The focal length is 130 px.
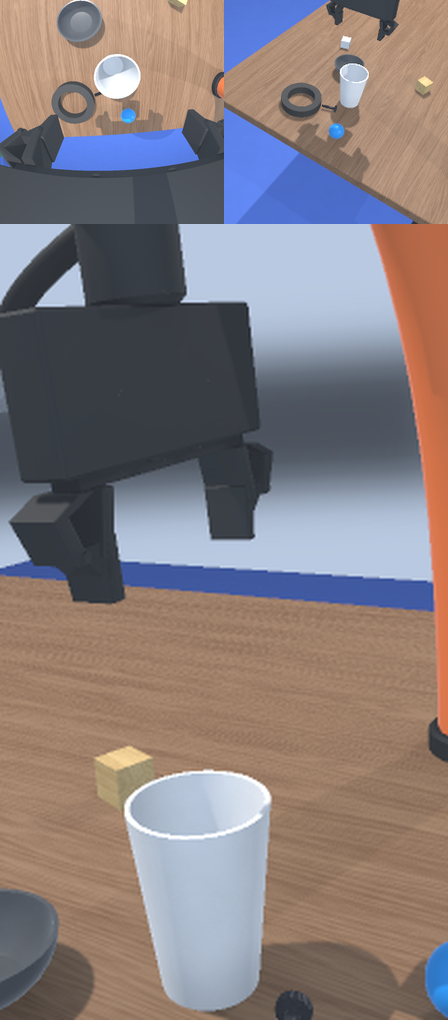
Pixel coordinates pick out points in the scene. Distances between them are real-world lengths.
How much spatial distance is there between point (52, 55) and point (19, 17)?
146 mm

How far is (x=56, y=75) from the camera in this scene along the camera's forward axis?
307 mm

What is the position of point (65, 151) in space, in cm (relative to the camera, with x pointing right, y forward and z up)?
(-61.9, 163.8, -52.1)

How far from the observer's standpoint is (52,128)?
89 millimetres

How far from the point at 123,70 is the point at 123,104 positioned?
10.0cm

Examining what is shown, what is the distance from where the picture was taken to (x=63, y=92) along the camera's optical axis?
1.006 feet

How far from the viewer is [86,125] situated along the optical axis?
1.280 ft

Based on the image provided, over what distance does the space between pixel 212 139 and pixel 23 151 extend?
0.13m

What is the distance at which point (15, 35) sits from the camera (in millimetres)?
238

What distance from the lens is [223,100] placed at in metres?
0.38

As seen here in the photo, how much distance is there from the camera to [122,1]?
8.92 inches

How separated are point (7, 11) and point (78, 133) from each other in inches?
16.45

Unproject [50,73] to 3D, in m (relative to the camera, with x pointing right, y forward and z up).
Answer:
(-0.155, 0.302, 0.097)

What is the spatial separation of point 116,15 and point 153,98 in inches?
9.26

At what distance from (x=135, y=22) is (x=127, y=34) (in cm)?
3.6

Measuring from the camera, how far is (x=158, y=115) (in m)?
0.39

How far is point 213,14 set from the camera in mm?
228

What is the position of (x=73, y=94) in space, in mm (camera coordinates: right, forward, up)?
(-101, 337, 45)
